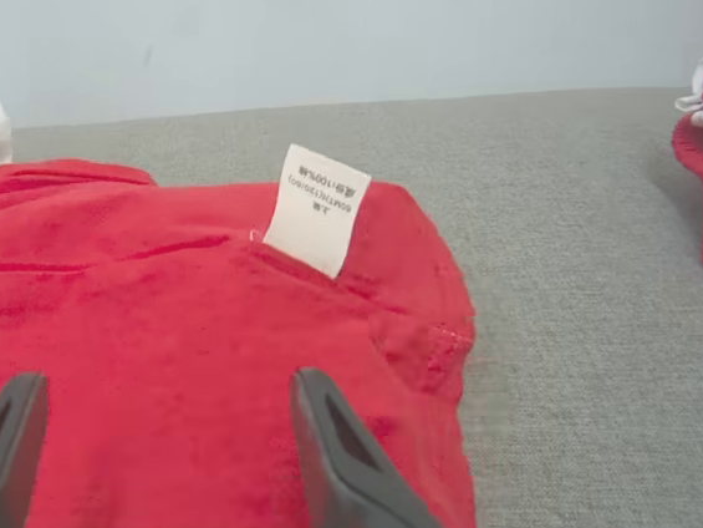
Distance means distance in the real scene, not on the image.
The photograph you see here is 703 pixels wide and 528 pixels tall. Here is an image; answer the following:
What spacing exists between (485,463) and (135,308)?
4.43 inches

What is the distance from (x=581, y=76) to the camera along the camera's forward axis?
0.617 meters

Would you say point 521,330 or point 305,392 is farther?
point 521,330

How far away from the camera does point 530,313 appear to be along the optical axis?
242mm

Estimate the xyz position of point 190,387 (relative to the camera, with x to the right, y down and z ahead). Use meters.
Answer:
(-0.041, 0.032, 0.154)

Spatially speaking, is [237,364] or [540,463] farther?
[540,463]

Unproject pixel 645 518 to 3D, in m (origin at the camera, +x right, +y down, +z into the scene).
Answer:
(0.079, 0.069, 0.178)

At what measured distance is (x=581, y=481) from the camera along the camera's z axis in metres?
0.185

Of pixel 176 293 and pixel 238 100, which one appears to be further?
pixel 238 100

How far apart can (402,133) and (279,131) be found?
0.071 m

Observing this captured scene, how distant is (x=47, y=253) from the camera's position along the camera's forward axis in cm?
17.7

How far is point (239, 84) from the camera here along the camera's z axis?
0.581 m

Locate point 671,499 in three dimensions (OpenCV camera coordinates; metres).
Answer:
(0.088, 0.066, 0.184)

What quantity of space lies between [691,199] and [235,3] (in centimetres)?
39.0

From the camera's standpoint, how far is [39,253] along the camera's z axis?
0.580 feet

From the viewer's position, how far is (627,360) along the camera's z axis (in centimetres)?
22.6

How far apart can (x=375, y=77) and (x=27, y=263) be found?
1.525 ft

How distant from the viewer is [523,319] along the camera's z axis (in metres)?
0.238

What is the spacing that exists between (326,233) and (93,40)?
0.462 meters

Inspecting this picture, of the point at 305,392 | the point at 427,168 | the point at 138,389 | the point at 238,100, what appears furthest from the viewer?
the point at 238,100

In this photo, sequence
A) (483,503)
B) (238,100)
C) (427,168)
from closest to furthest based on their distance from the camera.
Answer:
(483,503)
(427,168)
(238,100)

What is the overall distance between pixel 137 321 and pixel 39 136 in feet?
0.945

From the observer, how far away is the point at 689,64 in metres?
0.623
